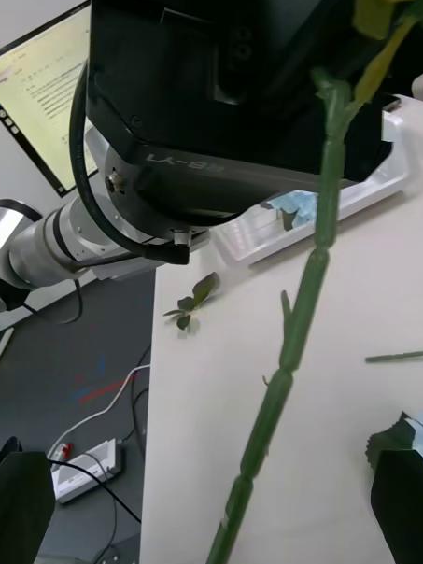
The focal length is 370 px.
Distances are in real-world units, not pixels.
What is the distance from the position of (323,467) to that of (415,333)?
19.4cm

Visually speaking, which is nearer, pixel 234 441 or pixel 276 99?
pixel 276 99

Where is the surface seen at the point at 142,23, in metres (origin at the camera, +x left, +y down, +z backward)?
(0.022, -0.081, -0.113)

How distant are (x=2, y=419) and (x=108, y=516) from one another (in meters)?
1.193

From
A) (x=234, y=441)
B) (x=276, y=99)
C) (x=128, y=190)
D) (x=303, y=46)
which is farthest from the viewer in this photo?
(x=234, y=441)

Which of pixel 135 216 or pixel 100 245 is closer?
pixel 135 216

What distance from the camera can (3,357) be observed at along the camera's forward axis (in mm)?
2757

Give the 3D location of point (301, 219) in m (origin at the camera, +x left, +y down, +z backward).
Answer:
(-0.162, -0.113, -0.667)

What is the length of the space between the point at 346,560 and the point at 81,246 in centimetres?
35.4

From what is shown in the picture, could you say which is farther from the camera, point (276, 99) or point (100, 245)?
point (100, 245)

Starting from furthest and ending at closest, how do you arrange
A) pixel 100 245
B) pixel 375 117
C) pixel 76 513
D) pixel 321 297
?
pixel 76 513 → pixel 321 297 → pixel 100 245 → pixel 375 117

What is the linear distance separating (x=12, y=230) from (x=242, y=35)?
0.308 meters

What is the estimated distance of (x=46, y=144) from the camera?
175.5cm

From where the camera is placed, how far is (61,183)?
6.018ft

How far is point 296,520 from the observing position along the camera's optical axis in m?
0.364

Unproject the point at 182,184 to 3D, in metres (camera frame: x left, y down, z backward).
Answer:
(0.012, -0.041, -0.154)

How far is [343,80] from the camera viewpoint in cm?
10.9

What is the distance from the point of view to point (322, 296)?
564 millimetres

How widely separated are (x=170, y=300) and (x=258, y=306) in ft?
0.735

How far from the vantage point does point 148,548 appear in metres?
0.416

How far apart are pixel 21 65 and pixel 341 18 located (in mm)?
1976

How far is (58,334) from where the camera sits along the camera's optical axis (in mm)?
2574

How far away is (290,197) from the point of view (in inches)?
25.38
